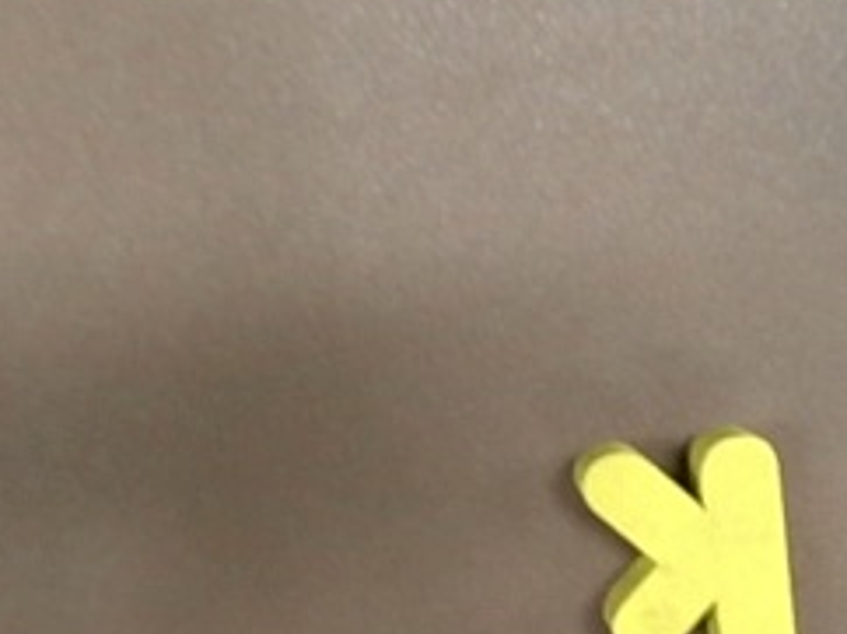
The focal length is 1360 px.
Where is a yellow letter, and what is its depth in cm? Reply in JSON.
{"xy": [712, 565], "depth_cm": 15.3}
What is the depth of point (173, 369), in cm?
15.5
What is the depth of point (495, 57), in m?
0.149
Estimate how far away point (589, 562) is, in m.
0.160
